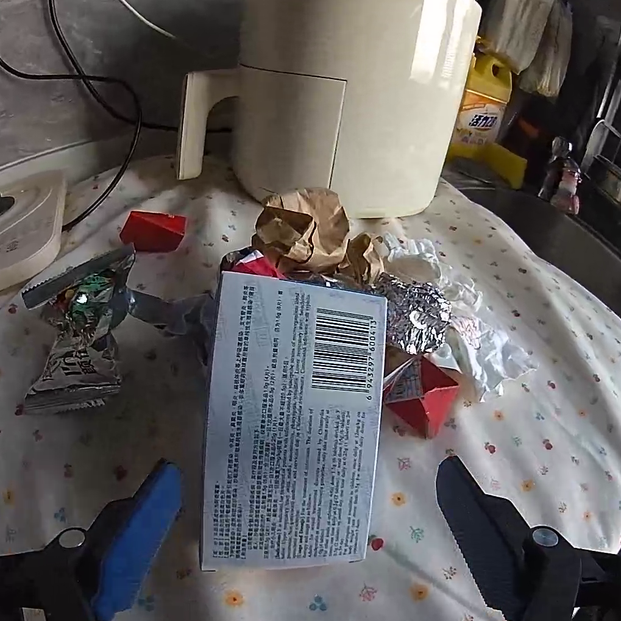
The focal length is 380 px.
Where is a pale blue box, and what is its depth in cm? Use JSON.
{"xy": [291, 423], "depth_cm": 12.6}
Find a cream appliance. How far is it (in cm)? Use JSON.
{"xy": [337, 89], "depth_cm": 22.6}
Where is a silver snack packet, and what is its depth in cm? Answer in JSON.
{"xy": [81, 331], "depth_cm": 16.7}
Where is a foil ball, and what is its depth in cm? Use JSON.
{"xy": [414, 317], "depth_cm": 17.9}
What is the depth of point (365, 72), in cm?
21.7
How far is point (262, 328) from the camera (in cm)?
12.5
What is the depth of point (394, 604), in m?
0.132
